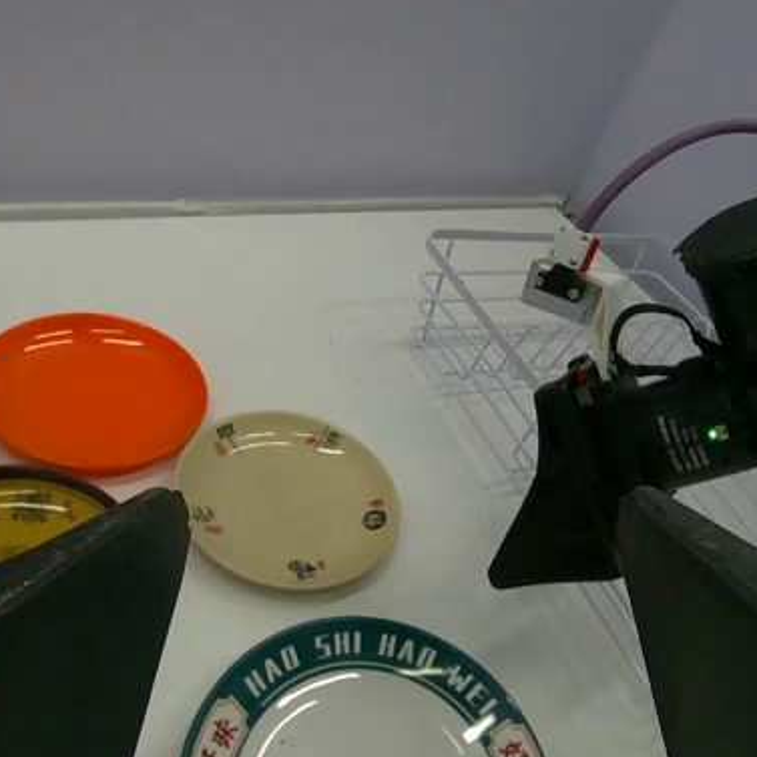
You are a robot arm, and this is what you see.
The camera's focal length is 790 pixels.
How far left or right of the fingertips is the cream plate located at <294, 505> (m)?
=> Left: 0.087 meters
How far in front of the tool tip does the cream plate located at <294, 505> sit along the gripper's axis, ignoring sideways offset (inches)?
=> 8.0 inches
